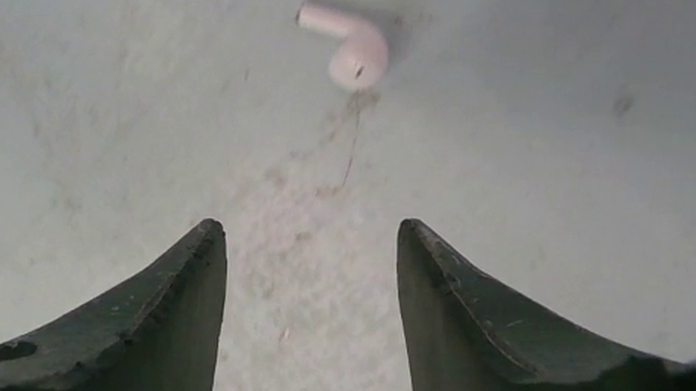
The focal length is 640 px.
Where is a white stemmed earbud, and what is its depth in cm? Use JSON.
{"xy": [360, 59], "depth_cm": 17.6}
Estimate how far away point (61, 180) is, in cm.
24.2
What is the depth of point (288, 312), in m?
0.220
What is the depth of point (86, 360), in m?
0.071
